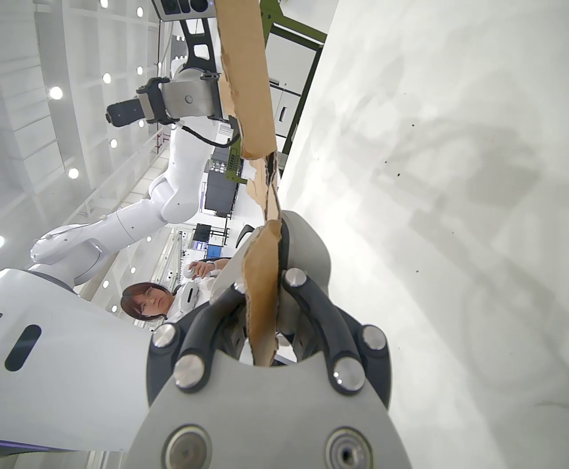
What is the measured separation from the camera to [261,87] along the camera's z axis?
0.268ft

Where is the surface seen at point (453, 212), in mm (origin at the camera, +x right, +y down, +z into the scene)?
(137, -10, 160)

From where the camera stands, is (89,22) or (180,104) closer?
(180,104)

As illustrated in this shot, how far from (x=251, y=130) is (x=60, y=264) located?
588 mm

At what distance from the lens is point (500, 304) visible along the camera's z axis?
4.71 inches

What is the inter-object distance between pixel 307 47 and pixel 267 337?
45.36 inches

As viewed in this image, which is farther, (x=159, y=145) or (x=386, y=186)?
(x=159, y=145)

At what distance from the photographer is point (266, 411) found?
50 millimetres

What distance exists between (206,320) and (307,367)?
0.119 ft

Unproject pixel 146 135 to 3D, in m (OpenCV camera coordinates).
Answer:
(-3.675, -2.465, 5.671)

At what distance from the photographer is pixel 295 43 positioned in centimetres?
88.3

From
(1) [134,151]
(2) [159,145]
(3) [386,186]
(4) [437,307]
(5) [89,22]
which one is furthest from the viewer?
(2) [159,145]

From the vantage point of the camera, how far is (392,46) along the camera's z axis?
0.814ft

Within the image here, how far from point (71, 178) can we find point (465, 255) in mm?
5601

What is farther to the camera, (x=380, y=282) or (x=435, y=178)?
(x=380, y=282)

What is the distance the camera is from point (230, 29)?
0.069m

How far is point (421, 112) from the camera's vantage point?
0.656ft

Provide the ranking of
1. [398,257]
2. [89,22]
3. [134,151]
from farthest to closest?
[134,151] → [89,22] → [398,257]

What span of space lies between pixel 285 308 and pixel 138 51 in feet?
22.867

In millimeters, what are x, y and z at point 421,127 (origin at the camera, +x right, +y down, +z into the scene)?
(138, -95, 198)

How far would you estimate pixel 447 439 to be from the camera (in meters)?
0.129

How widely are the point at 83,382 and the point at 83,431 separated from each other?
7.6 cm

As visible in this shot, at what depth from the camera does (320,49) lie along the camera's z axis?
2.889 feet
